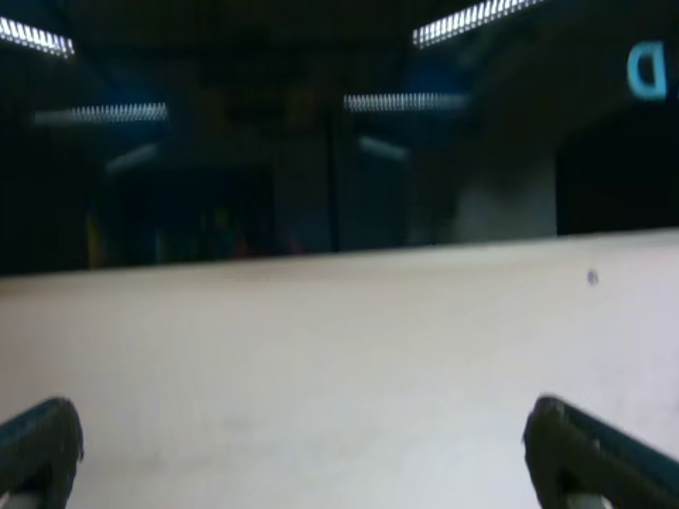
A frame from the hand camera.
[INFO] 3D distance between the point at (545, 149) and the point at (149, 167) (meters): 0.60
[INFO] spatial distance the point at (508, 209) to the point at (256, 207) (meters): 0.38
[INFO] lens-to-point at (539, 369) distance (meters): 0.67
